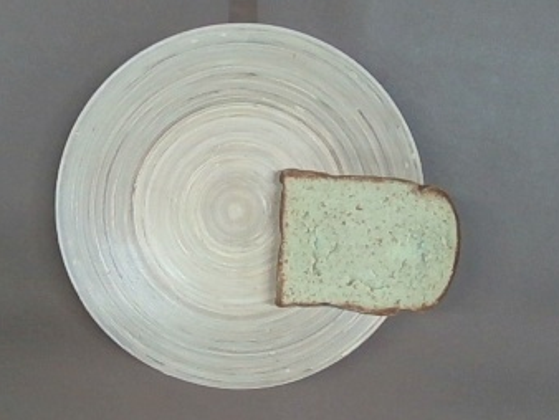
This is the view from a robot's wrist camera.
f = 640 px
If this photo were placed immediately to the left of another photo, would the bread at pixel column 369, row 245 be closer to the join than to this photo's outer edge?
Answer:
yes
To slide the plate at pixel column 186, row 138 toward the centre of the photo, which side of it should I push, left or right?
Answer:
left
